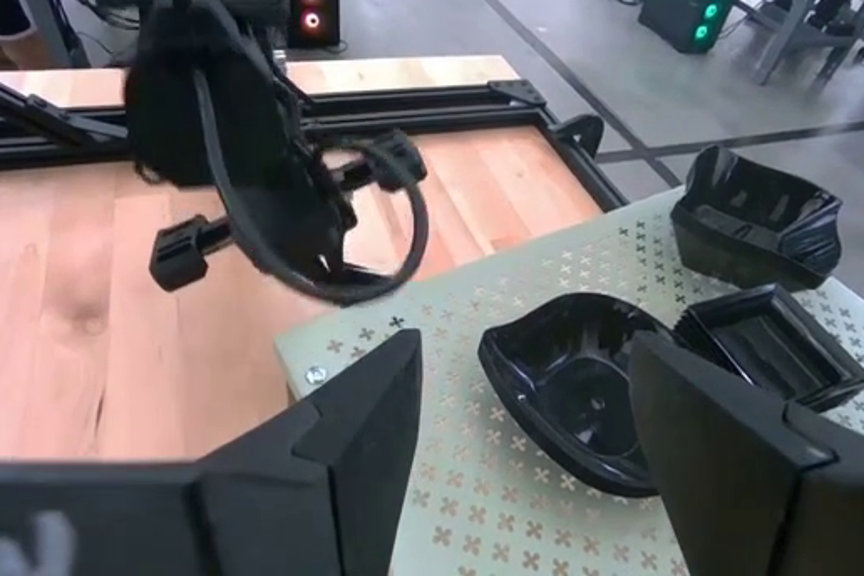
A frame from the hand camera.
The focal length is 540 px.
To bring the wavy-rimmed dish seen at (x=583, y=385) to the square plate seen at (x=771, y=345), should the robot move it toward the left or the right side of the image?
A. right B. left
A.
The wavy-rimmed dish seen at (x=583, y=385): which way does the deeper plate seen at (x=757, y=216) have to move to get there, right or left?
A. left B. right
A.
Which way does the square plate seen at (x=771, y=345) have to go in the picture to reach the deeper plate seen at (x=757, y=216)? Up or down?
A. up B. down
A.
